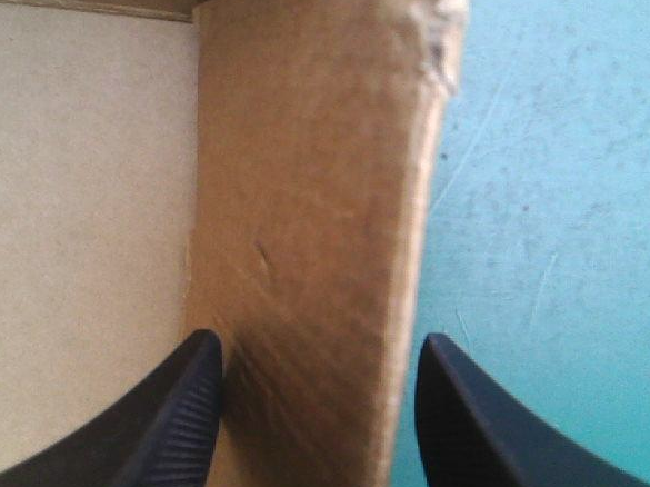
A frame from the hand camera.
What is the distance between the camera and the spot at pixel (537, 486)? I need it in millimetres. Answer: That's 68mm.
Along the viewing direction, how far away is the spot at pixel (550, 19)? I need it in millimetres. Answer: 163mm or so.
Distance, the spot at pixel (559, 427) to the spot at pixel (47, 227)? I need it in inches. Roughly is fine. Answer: They're about 7in apart.
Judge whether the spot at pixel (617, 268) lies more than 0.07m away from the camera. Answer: Yes.
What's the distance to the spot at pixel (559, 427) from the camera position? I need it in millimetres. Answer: Looks like 192mm.
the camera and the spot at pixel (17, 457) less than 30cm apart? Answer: Yes.
